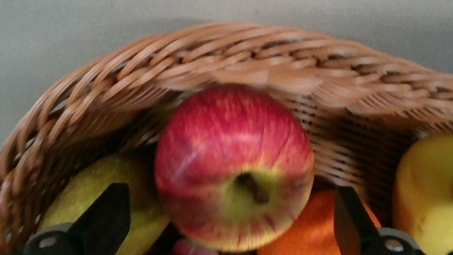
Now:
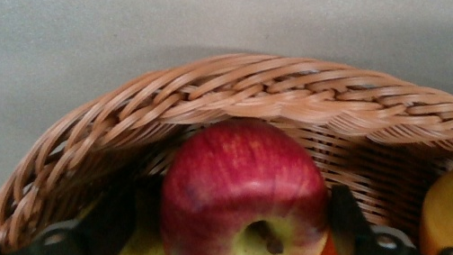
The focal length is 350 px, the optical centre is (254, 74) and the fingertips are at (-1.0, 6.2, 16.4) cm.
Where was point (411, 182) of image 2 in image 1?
[385, 152]
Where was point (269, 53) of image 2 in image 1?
[257, 23]
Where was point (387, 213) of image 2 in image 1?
[364, 181]
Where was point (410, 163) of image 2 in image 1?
[385, 134]
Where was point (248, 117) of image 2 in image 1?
[237, 83]
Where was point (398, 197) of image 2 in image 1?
[374, 166]
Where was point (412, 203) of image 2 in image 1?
[386, 172]
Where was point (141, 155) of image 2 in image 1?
[134, 120]
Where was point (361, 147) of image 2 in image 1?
[341, 118]
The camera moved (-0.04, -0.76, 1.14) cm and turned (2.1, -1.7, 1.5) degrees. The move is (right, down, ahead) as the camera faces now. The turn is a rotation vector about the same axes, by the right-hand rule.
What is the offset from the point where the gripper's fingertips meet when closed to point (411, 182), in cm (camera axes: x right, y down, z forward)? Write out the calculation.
Same point in image 1: (385, 152)
Lens distortion: small
Corrected for the turn = (385, 152) rotated by (-2.1, 1.7, -1.5) degrees = (400, 163)
Shift in y = 163 − 182 = -19 px
Pixels from centre = 163 − 74 = 89 px
Depth = (focal length × move down − pixels from centre × move ahead) ÷ shift = (350 × (-0.76) − 89 × 1.14) ÷ (-19) = (-266 − 101.46) ÷ (-19) = -367.46 ÷ (-19) = 19.3 cm
Right of the camera = (x − centre x) × depth ÷ focal length = (411 − 254) × 19.3 ÷ 350 = 8.7 cm
Down from the camera = (y − centre y) × depth ÷ focal length = (182 − 74) × 19.3 ÷ 350 = 6.0 cm
Offset = (right, down, depth) − fingertips = (8.7, 6.0, 19.3) − (-1.0, 6.2, 16.4) = (9.7, -0.2, 2.9) cm
Between the fingers? no
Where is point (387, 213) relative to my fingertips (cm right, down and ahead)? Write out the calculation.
Same point in image 1: (364, 181)
Lens distortion: small
Corrected for the turn = (364, 181) rotated by (-2.1, 1.7, -1.5) degrees = (380, 193)
Shift in y = 193 − 213 = -20 px
Pixels from centre = 193 − 74 = 119 px
Depth = (focal length × move down − pixels from centre × move ahead) ÷ shift = (350 × (-0.76) − 119 × 1.14) ÷ (-20) = (-266 − 135.66) ÷ (-20) = -401.66 ÷ (-20) = 20.1 cm
Right of the camera = (x − centre x) × depth ÷ focal length = (387 − 254) × 20.1 ÷ 350 = 7.6 cm
Down from the camera = (y − centre y) × depth ÷ focal length = (213 − 74) × 20.1 ÷ 350 = 8.0 cm
Offset = (right, down, depth) − fingertips = (7.6, 8.0, 20.1) − (-1.0, 6.2, 16.4) = (8.6, 1.8, 3.7) cm
Between the fingers? no
